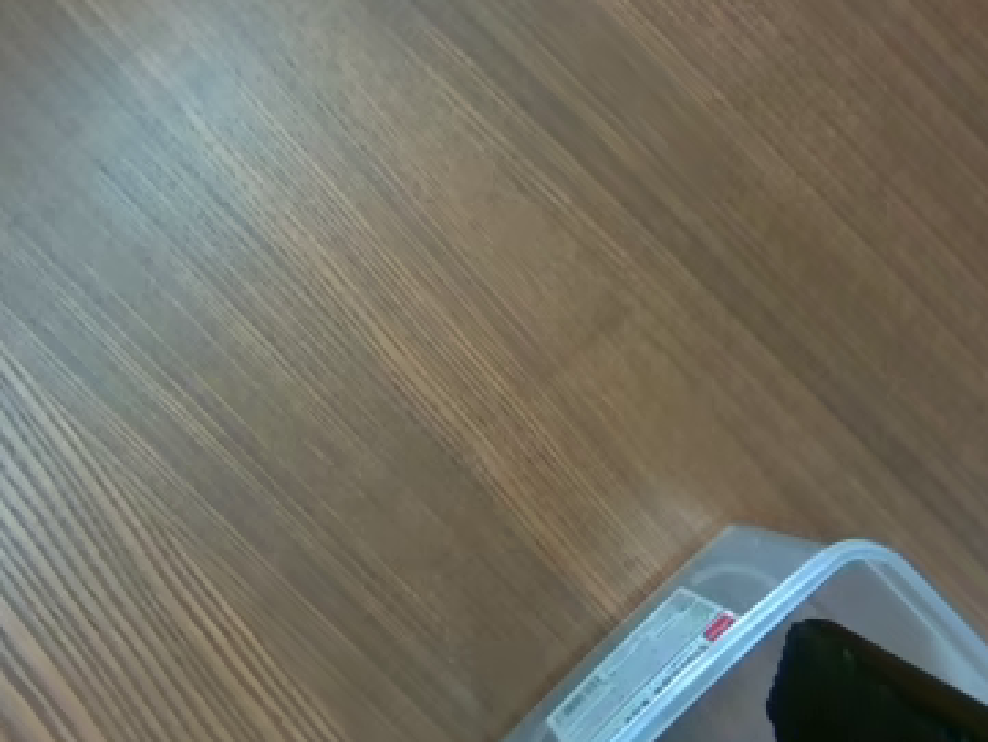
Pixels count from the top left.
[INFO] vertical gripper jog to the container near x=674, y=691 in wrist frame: 168 mm down
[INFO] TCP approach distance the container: 151 mm
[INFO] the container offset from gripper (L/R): 107 mm to the right
